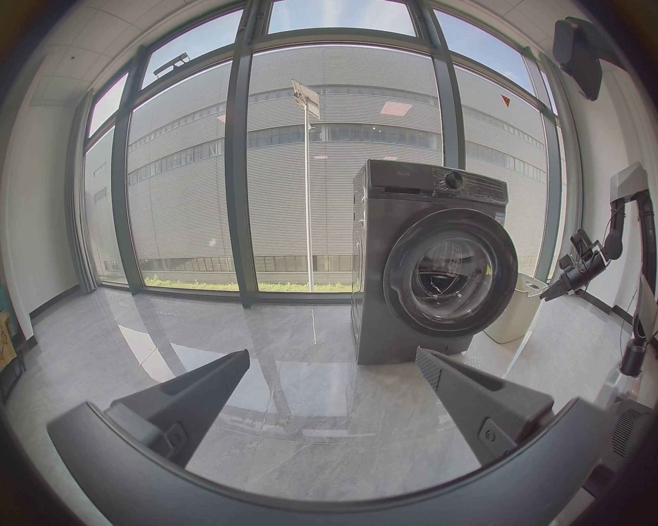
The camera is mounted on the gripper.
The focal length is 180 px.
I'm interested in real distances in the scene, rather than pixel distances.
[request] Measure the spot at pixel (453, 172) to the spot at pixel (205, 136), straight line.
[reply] About 154.2 cm.
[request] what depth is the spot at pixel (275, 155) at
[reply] About 105.2 cm.
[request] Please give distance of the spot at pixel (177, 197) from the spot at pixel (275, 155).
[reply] About 88.6 cm.
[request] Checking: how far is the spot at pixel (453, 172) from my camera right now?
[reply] About 47.5 cm.
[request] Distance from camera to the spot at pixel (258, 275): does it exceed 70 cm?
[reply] Yes.
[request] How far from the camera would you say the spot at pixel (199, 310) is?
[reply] About 116.1 cm.
